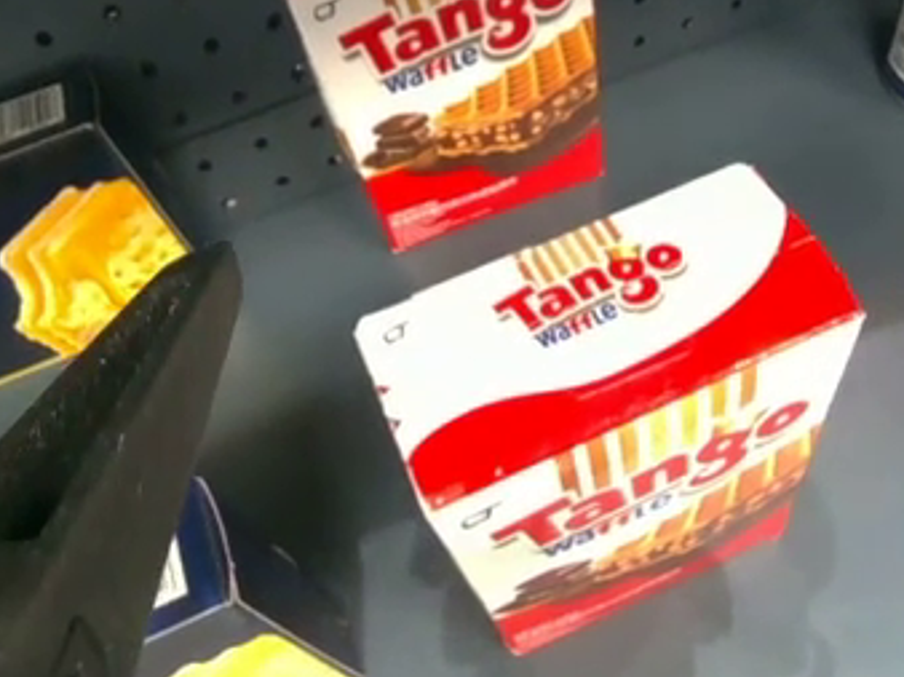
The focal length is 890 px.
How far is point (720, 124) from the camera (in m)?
0.392
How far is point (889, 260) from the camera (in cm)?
34.7
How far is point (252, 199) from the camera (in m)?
0.390
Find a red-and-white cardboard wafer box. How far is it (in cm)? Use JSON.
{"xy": [608, 373], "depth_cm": 17.6}
